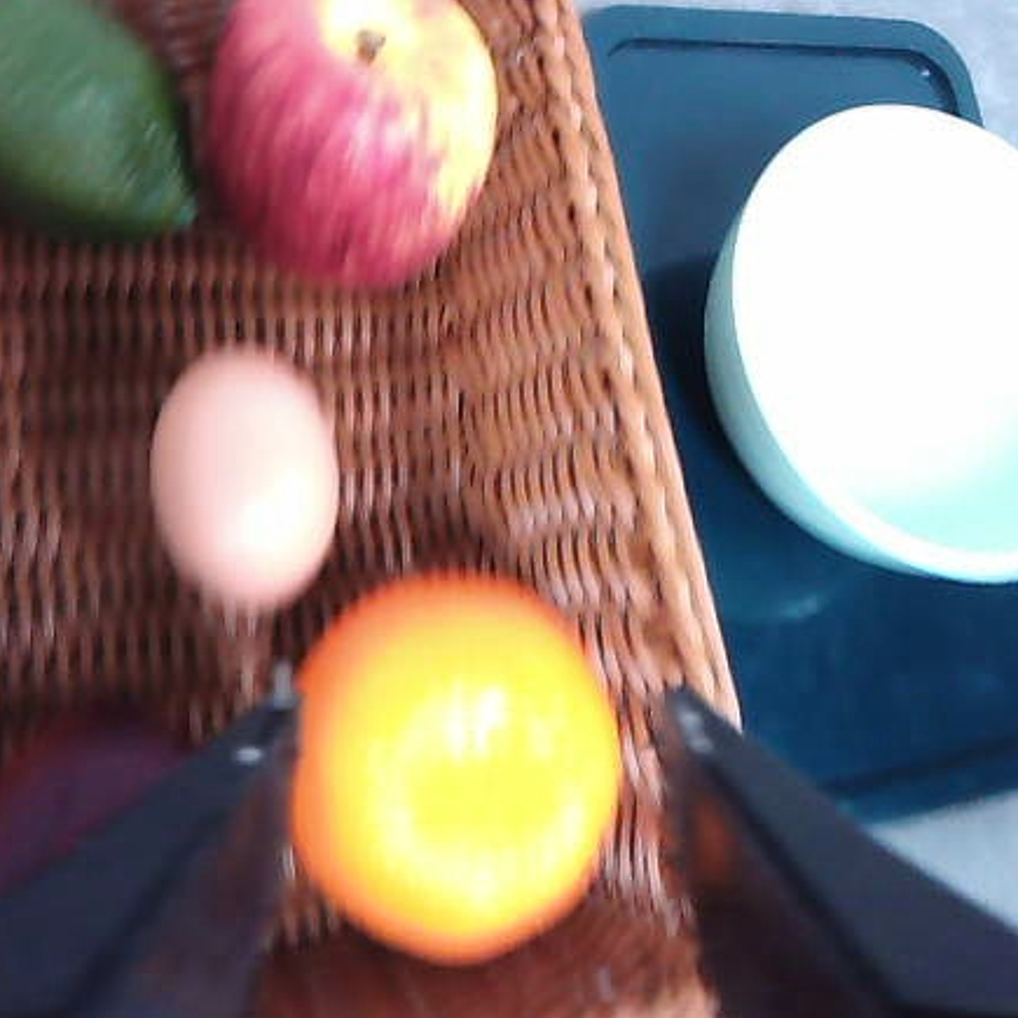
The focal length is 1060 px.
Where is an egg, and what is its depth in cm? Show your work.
Location: (244, 480)
Opposite edges: (244, 349), (244, 609)
Apparent size = 609 - 349 = 260 px
Actual size: about 6.1 cm
Depth = focal length * actual size / apparent size = 1060 * 6.1 / 260 = 24.9 cm
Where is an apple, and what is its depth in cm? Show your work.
Location: (354, 83)
Opposite edges: (209, 86), (487, 160)
Apparent size = sqrt((487 - 209)^2 + (160 - 86)^2) = 288 px
Actual size: about 6.6 cm
Depth = focal length * actual size / apparent size = 1060 * 6.6 / 288 = 24.3 cm
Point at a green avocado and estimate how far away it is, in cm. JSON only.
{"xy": [22, 83], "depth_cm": 23.3}
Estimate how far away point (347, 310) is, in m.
0.30
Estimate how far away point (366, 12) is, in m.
0.25
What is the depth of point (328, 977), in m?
0.24
